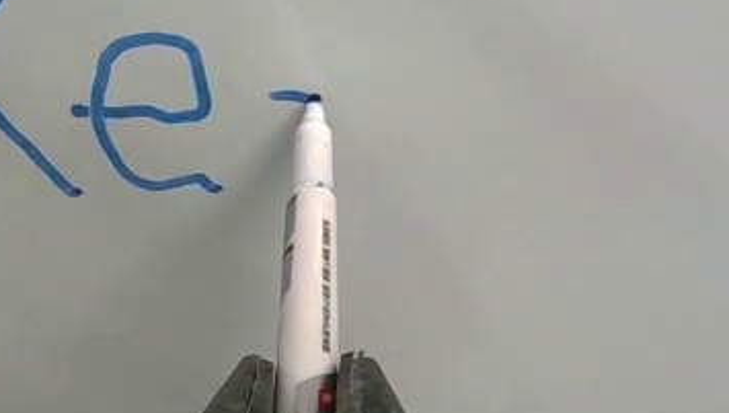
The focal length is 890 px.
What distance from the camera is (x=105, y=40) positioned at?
18.4 cm

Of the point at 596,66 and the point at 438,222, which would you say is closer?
the point at 596,66

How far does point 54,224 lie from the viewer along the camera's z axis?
21.0 cm

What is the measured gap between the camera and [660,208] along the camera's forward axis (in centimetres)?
22.9

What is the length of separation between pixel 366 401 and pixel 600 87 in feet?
0.372

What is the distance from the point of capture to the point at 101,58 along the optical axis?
7.32 inches

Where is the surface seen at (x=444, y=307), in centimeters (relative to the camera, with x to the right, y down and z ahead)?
(2.2, 2.8, 24.1)

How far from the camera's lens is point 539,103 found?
205 millimetres

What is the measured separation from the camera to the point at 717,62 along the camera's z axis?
0.204m

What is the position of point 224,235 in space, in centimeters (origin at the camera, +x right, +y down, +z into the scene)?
(-3.4, 0.7, 21.8)

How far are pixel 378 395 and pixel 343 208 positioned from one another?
0.097 meters

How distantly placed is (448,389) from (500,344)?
23 millimetres

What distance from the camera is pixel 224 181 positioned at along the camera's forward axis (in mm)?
208

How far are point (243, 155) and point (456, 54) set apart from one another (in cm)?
5.3

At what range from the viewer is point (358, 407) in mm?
117

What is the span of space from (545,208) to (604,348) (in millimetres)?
60

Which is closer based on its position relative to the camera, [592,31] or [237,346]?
[592,31]

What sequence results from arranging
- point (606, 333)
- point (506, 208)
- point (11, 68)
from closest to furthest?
point (11, 68) → point (506, 208) → point (606, 333)

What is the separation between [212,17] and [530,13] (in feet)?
0.218

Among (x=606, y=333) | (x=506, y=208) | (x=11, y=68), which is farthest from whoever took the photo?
(x=606, y=333)

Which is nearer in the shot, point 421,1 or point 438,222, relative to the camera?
point 421,1

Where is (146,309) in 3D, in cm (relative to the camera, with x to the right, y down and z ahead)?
(-5.7, 2.7, 22.9)

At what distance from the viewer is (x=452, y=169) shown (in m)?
0.214
